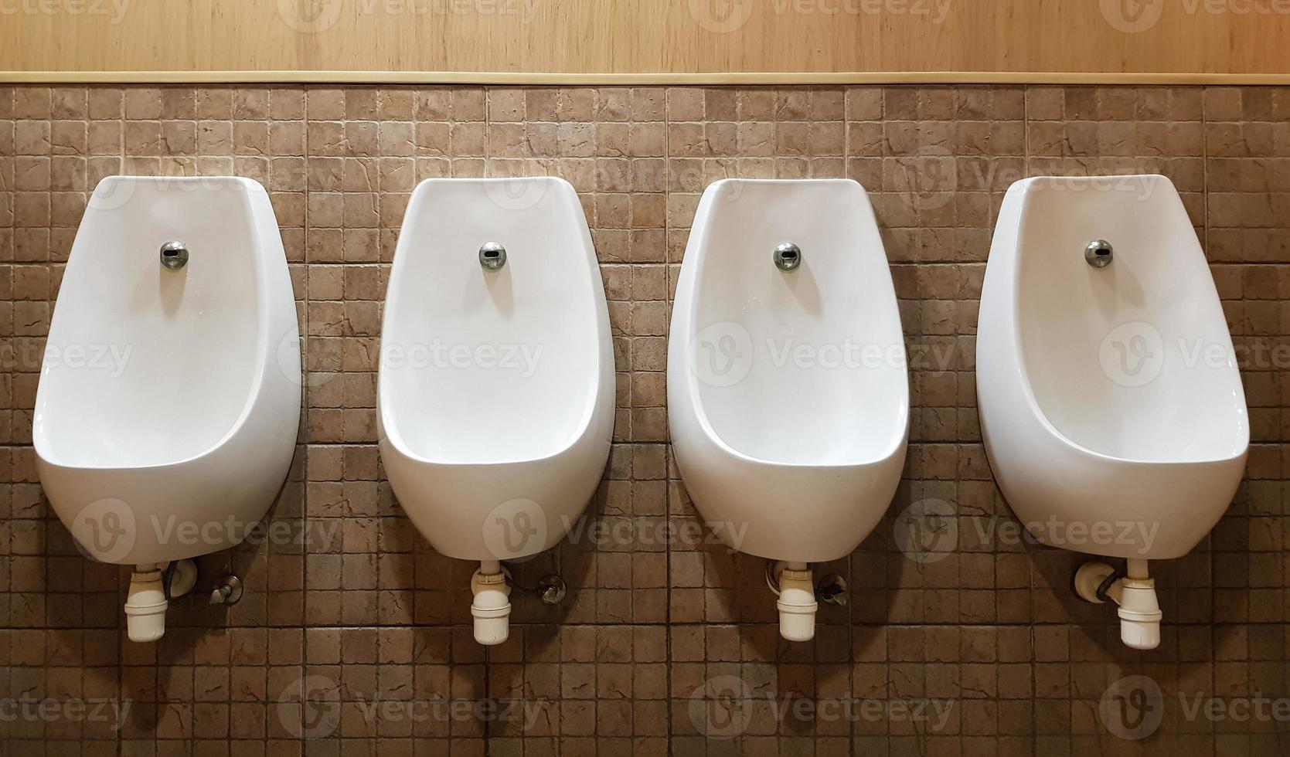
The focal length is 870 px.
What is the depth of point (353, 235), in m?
1.32
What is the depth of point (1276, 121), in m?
1.34
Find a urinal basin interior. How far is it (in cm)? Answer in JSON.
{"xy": [168, 370], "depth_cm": 127.1}
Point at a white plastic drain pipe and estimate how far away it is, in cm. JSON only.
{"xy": [1126, 600], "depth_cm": 121.2}
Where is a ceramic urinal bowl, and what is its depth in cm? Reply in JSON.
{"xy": [1108, 373], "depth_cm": 128.6}
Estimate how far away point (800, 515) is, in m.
1.10
